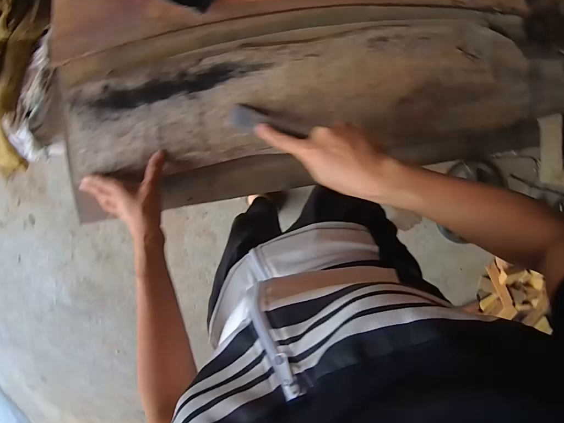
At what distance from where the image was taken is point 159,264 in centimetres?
40.4

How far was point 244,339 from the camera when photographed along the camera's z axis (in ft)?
0.720

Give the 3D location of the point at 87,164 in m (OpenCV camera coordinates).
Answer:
(-0.297, -0.063, 0.449)

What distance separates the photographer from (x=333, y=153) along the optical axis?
354 millimetres

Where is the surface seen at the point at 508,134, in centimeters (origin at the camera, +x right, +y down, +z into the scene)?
(41.4, -13.6, 51.1)

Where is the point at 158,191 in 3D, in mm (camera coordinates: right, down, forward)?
(-166, -23, 433)

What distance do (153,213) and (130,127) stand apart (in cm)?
13.5

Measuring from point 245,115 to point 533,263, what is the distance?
15.62 inches

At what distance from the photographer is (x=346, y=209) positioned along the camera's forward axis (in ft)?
1.625

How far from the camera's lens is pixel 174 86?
1.430ft

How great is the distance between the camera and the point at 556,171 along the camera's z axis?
118.2cm

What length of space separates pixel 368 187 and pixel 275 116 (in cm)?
18.1

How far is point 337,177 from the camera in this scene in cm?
35.8

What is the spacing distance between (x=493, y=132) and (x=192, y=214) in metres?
1.040

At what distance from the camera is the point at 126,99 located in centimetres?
43.5

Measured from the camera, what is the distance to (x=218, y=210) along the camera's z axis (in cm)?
125.5

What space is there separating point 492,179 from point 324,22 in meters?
1.223
